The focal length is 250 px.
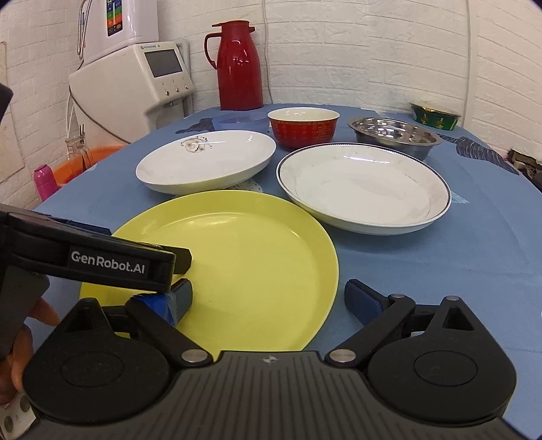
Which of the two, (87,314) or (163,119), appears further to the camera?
(163,119)

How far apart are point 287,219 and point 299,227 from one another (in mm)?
14

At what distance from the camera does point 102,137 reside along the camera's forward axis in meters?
0.74

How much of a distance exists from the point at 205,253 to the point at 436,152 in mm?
415

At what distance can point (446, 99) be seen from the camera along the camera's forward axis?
0.60m

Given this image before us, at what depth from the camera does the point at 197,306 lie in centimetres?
15.1

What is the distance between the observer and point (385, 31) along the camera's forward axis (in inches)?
21.46

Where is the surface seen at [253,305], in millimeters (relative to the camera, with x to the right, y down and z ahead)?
(-10, 52, 150)

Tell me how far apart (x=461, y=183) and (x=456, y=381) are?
336mm

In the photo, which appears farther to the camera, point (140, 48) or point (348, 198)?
point (140, 48)

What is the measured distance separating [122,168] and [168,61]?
527mm

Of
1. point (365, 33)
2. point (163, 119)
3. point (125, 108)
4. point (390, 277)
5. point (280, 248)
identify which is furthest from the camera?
point (163, 119)

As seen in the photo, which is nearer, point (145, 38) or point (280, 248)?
point (280, 248)

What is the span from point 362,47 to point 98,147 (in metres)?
0.98

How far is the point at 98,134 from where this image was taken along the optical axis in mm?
736

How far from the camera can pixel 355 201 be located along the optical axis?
23.7 cm

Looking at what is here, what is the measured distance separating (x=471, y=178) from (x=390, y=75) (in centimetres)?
51.4

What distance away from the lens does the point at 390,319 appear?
0.07 metres

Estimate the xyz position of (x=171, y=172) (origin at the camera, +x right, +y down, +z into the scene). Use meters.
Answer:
(-0.134, -0.064, 0.320)

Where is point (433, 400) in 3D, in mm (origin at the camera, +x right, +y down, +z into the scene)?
(34, 38, 34)

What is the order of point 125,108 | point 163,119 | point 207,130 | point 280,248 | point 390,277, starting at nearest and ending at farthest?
point 390,277 < point 280,248 < point 207,130 < point 125,108 < point 163,119

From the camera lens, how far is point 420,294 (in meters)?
0.15

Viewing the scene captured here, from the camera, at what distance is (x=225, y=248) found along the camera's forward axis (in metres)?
0.20
